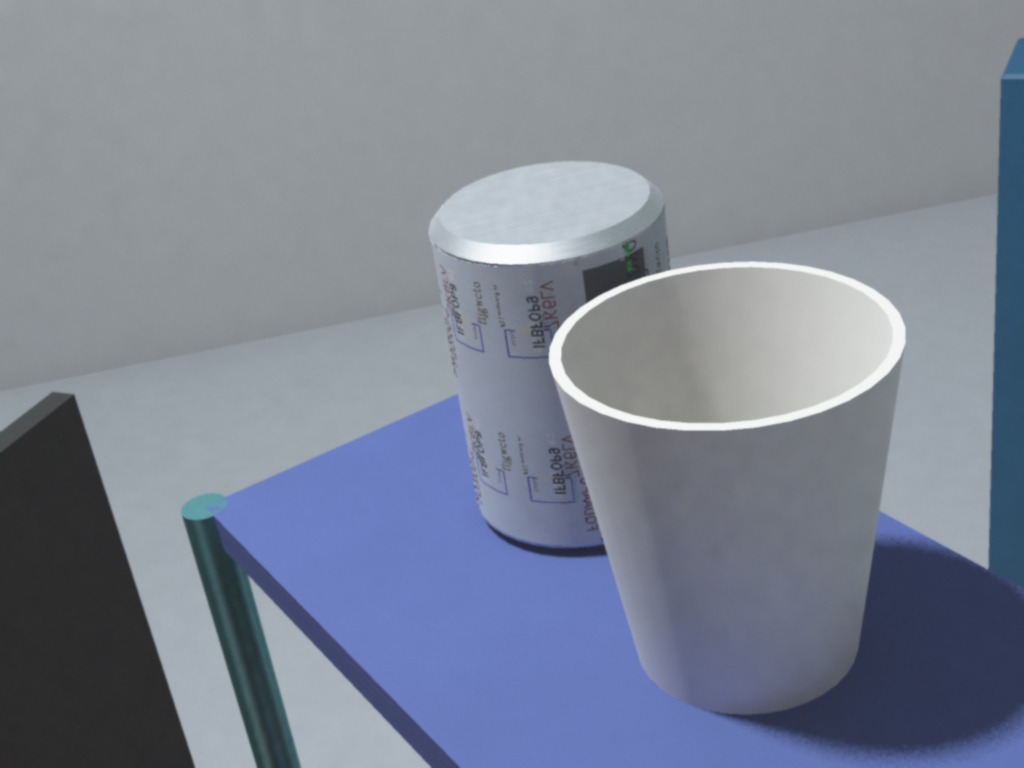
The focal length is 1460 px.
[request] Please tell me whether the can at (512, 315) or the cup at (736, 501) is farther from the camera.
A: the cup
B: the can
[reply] B
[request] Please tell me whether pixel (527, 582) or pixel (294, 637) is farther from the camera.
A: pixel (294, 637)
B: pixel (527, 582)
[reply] A
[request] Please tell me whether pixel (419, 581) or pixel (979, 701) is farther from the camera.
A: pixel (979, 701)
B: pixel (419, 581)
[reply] B
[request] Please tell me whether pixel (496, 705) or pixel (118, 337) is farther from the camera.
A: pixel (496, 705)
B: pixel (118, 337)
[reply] B
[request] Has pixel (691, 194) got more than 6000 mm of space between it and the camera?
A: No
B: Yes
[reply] A
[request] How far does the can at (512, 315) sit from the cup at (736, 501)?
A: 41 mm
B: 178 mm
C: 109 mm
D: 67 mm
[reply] C
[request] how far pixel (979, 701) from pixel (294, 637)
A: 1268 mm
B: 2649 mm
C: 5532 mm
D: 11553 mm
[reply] B
